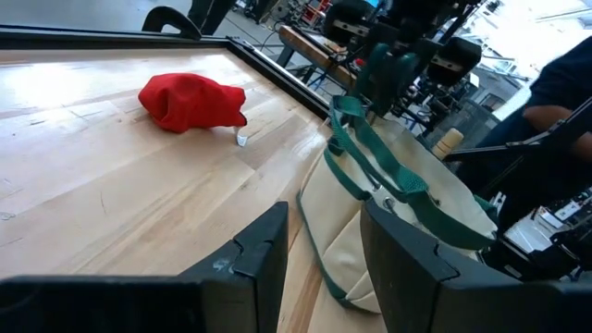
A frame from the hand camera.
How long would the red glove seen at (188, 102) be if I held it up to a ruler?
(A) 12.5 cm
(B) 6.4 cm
A

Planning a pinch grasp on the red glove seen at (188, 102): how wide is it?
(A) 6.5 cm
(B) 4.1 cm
A

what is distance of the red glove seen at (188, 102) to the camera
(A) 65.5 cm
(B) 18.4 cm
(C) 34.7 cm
C

